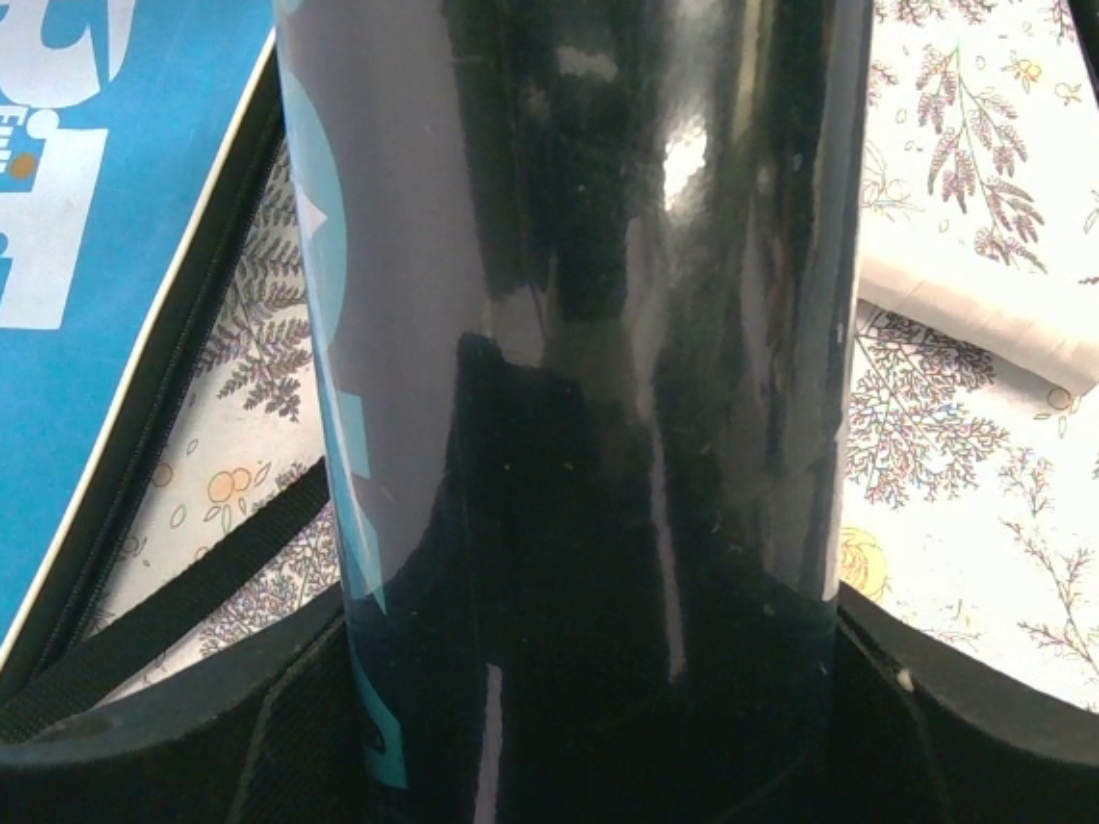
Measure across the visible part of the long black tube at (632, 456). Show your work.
Physical size: about 5.7 cm
Opposite edges: (332, 456), (842, 456)
Size in the image = 842 - 332 = 510 px
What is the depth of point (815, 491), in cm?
9.2
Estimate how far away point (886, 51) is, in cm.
31.1
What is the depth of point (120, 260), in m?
0.289
